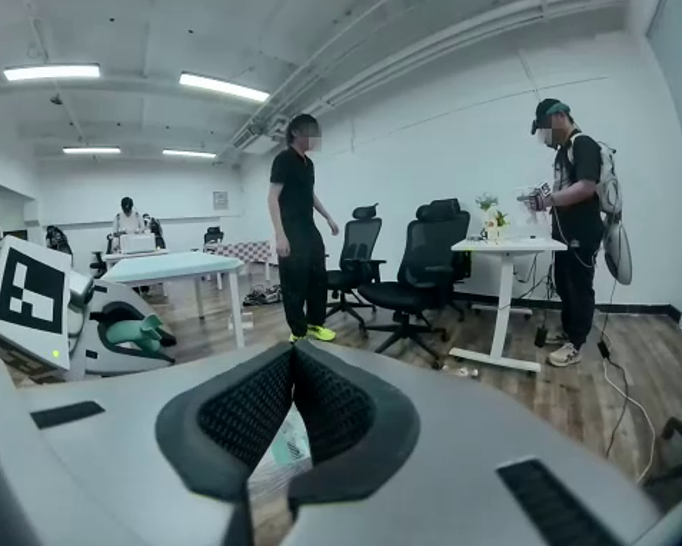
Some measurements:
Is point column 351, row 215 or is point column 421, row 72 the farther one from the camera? point column 351, row 215
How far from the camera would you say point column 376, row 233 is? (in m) ~2.12m
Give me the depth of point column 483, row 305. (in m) ~2.18m
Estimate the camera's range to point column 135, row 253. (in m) ~1.99m
